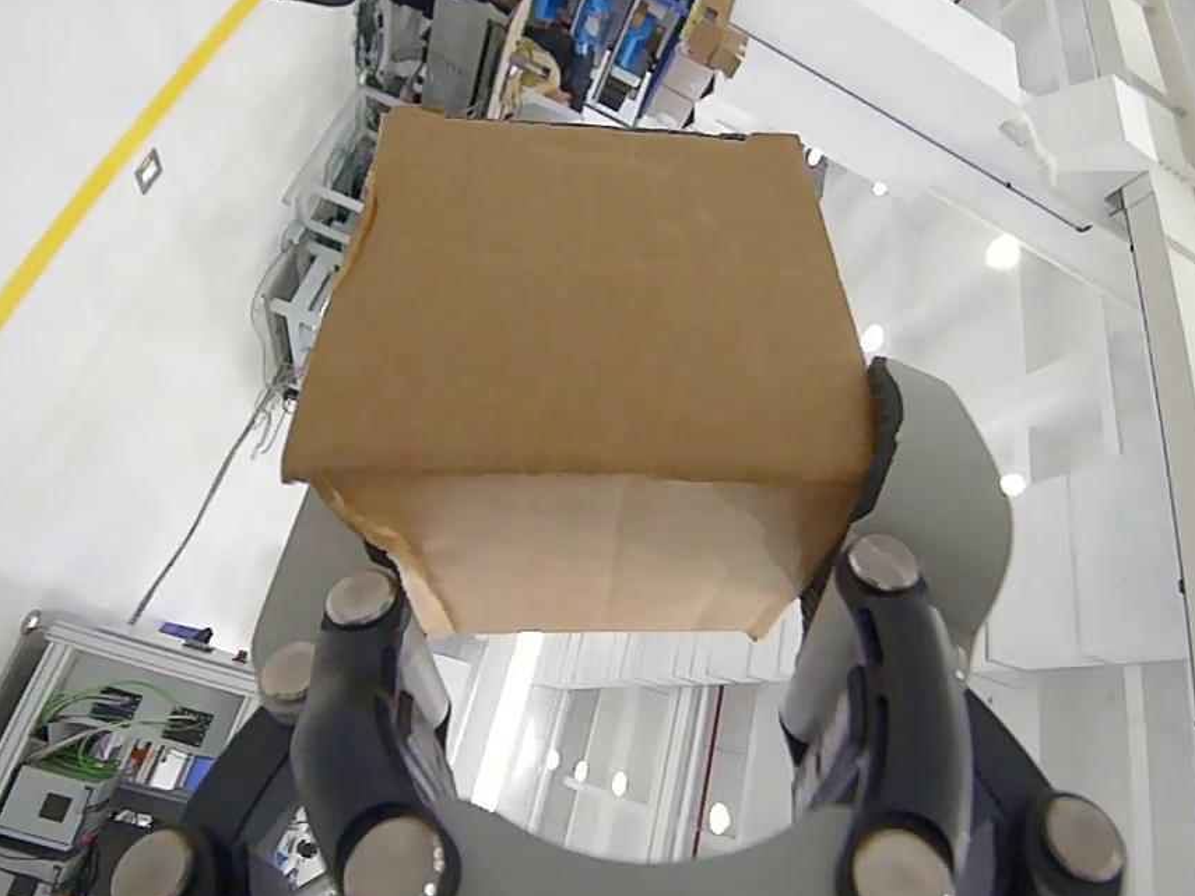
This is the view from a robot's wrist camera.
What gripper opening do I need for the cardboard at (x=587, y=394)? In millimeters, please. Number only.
79
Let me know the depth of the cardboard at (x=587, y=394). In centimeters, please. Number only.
9.4
